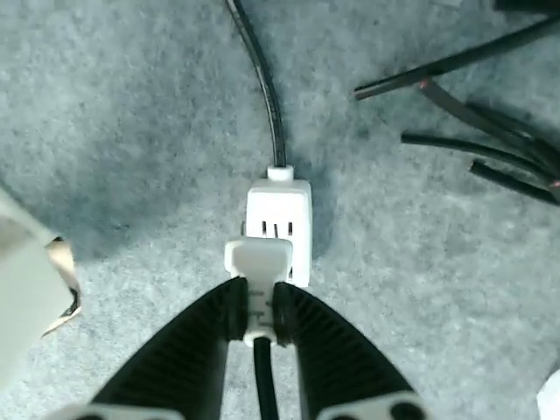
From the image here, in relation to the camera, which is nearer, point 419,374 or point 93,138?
point 93,138

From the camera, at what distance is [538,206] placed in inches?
7.09

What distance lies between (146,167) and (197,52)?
0.060m

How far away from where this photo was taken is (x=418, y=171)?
17.9 centimetres

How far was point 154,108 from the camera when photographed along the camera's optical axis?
0.580 ft

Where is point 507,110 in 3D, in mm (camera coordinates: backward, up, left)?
(-164, 41, -90)

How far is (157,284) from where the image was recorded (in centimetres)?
21.8

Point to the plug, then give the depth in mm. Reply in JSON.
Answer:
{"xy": [258, 258], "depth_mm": 130}

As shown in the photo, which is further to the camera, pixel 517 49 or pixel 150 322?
pixel 150 322

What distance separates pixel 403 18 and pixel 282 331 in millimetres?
125

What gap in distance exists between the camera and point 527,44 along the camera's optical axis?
152mm

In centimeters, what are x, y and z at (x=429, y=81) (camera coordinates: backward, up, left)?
(-14.4, 4.7, -5.1)

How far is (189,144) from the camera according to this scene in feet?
0.599

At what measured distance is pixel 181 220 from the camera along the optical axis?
0.656 ft

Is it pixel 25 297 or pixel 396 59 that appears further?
pixel 25 297

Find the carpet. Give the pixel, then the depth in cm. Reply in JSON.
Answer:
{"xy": [131, 131], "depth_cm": 18.2}

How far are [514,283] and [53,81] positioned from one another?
0.237m

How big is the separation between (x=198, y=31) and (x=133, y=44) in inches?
1.13

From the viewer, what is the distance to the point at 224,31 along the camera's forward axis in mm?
161
